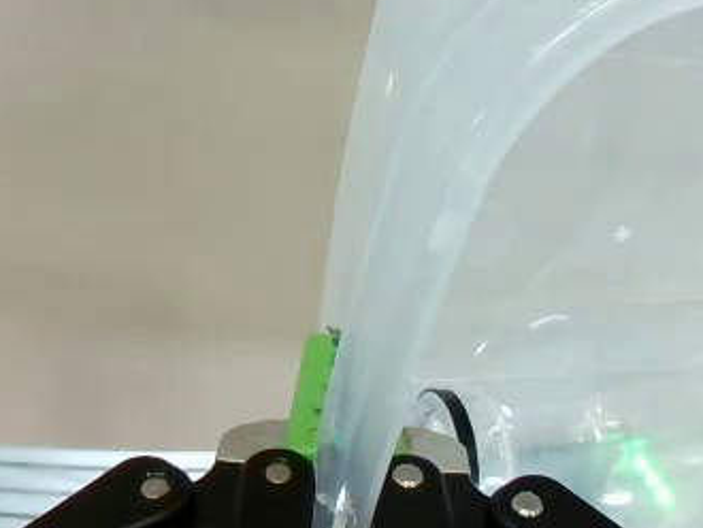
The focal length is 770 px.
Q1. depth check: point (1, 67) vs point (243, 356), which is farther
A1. point (243, 356)

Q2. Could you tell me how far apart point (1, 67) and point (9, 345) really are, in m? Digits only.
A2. 0.143

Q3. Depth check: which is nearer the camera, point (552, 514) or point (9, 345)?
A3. point (552, 514)

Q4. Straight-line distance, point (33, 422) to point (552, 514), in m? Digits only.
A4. 0.350

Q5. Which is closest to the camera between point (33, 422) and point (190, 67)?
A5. point (190, 67)

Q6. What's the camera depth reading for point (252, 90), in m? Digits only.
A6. 0.335

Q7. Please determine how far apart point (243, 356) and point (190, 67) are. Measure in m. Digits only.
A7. 0.155

